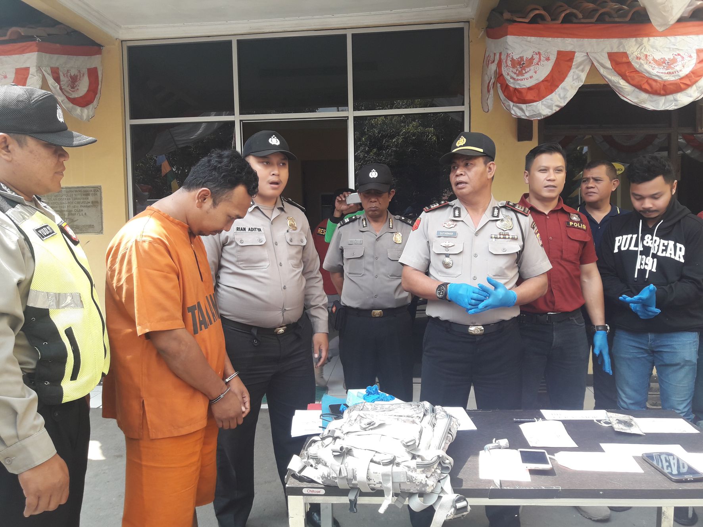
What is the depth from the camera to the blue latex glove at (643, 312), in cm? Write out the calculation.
Edges: (629, 305), (660, 311)
Physical span across the view ≈ 14.0 cm
Span in the image = √((660 - 629)² + (311 - 305)²) = 32 px
Focal length ≈ 570 px
Depth = focal length · physical span / span in the image = 570 · 14.0 / 32 = 249.4 cm
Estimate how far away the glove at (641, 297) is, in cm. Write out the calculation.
Edges: (619, 297), (655, 299)
Physical span across the view ≈ 16.0 cm
Span in the image = √((655 - 619)² + (299 - 297)²) = 36 px
Depth = focal length · physical span / span in the image = 570 · 16.0 / 36 = 253.3 cm
